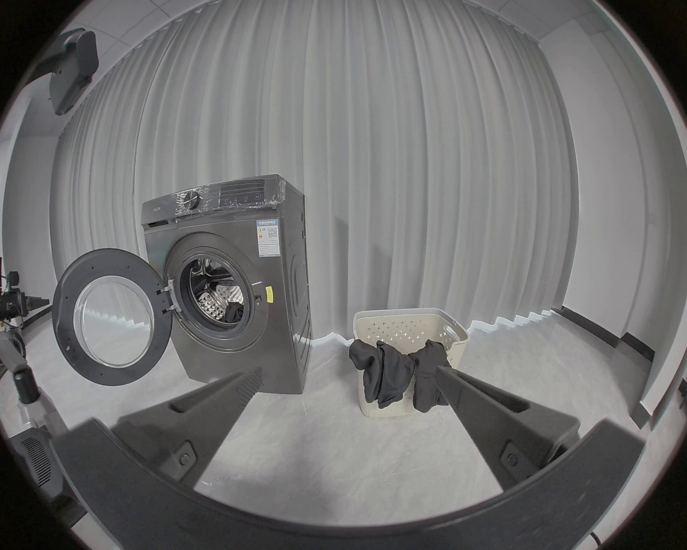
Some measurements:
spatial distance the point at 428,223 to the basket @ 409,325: 53.6 cm
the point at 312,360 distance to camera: 95.2 cm
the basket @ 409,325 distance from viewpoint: 75.7 cm
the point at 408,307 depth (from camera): 106.4 cm
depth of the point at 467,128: 76.2 cm
